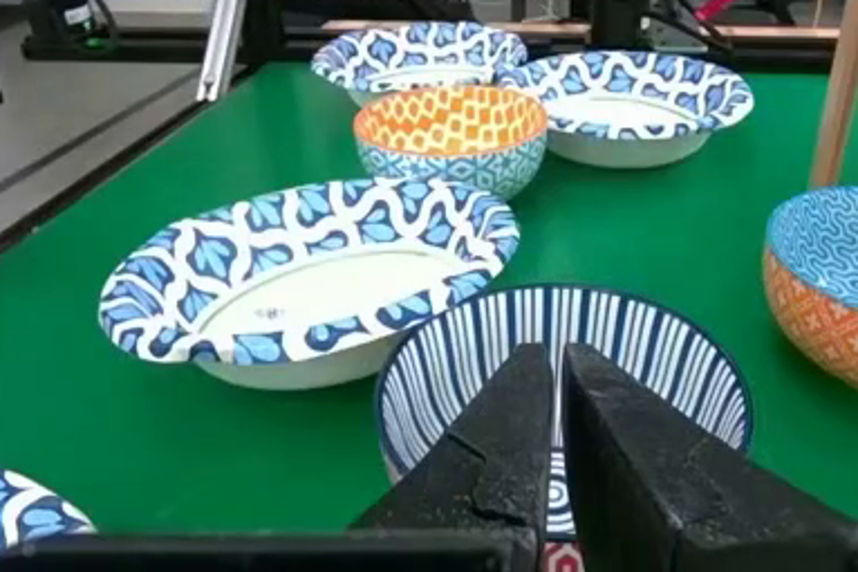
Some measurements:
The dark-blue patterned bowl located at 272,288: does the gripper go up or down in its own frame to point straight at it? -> Down
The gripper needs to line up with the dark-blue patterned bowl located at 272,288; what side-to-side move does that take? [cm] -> Left by 13.0 centimeters
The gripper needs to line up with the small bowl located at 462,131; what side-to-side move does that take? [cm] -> Left by 3.9 centimeters
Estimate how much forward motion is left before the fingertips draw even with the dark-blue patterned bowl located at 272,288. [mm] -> 256 millimeters
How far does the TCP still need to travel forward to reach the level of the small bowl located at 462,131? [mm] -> 416 millimeters
